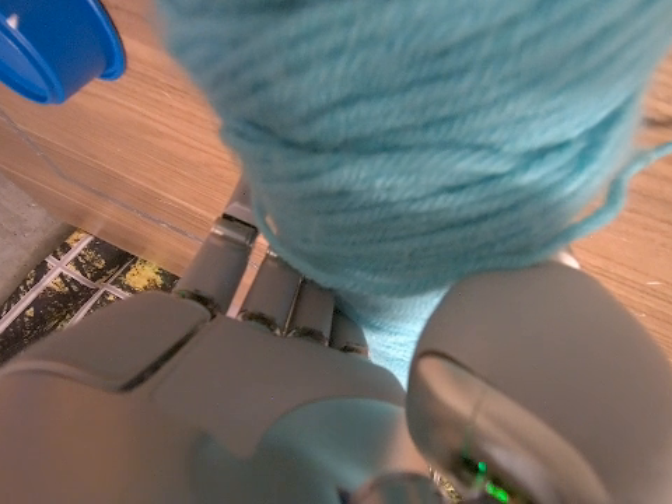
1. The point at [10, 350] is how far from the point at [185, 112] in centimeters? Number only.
66.4
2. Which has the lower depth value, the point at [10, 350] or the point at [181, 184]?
point at [181, 184]
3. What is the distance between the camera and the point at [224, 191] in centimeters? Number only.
29.7
